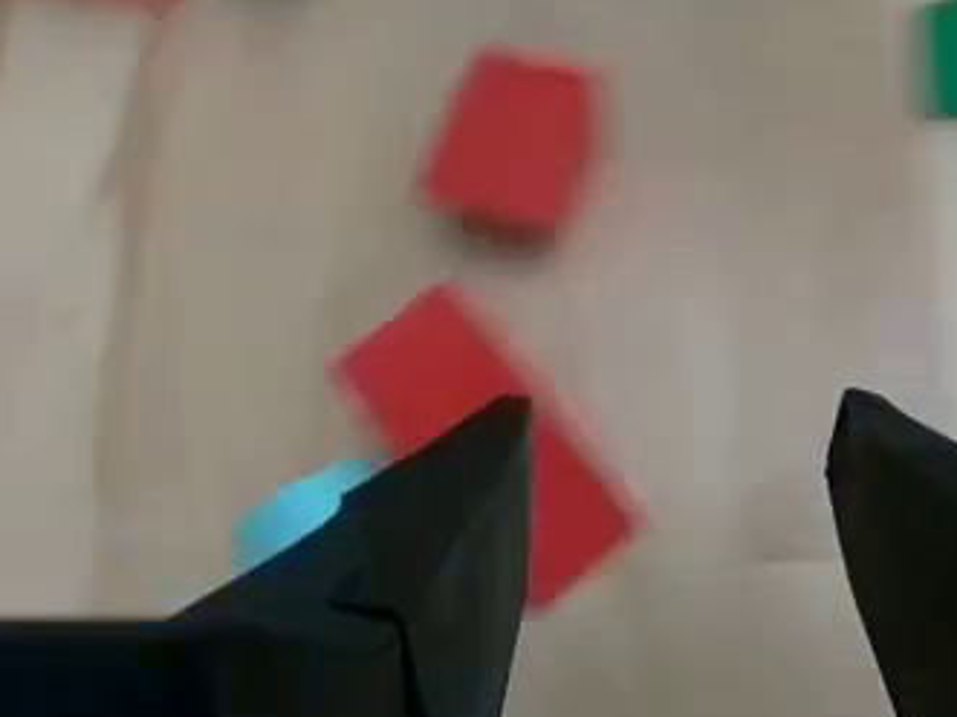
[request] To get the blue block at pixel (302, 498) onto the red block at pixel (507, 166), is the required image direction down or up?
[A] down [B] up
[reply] B
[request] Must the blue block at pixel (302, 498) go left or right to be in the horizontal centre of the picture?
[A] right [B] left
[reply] A
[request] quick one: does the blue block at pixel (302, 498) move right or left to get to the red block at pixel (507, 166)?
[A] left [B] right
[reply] B
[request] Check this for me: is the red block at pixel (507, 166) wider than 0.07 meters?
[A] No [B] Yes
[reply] A
